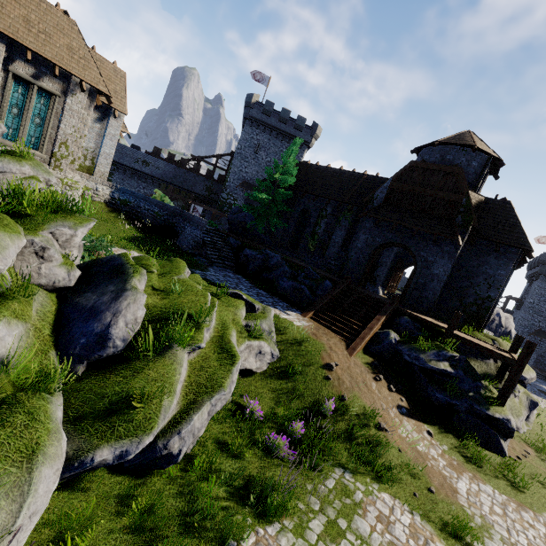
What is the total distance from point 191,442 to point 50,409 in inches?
108

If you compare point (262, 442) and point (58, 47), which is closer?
point (262, 442)

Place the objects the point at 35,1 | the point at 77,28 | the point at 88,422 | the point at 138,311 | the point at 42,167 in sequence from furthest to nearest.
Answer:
the point at 77,28
the point at 35,1
the point at 42,167
the point at 138,311
the point at 88,422

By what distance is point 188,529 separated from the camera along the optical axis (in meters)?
5.08

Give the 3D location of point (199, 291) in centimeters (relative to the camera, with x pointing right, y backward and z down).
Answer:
(-248, -961, 61)

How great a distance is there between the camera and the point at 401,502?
7.59 m

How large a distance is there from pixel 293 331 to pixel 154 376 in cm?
712

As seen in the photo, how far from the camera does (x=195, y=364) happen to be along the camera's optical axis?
24.0 ft

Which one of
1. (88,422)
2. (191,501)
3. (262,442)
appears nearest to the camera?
(88,422)

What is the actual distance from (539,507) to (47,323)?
15939 mm

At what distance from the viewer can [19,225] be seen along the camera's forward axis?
6632mm

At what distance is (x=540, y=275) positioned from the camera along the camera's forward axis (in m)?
41.6

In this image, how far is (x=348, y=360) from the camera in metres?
12.2

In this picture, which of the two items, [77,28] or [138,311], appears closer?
[138,311]

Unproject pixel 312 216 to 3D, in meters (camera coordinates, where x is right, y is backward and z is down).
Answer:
(3.58, -25.76, -5.12)

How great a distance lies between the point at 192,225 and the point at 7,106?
11558mm

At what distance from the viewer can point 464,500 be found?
8591 mm

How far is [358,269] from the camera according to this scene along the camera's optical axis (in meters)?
20.0

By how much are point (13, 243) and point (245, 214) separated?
2051 centimetres

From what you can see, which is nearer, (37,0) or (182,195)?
(37,0)

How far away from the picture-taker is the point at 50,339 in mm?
5984

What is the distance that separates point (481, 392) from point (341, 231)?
14505mm

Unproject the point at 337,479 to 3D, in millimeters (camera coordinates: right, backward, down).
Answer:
(1698, -7482, 5443)
